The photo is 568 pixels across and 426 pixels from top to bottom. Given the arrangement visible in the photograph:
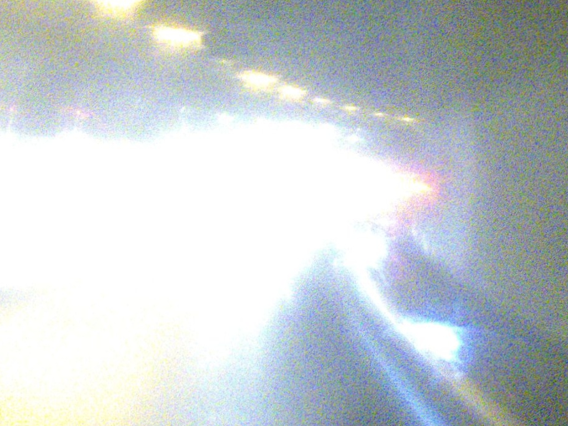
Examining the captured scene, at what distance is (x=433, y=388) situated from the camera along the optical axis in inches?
616

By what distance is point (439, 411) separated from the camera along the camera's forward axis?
14.0 m

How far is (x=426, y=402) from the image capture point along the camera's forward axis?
48.0ft

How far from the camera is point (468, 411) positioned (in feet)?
46.5

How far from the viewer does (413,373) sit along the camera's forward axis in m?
16.7

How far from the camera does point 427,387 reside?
1568 cm
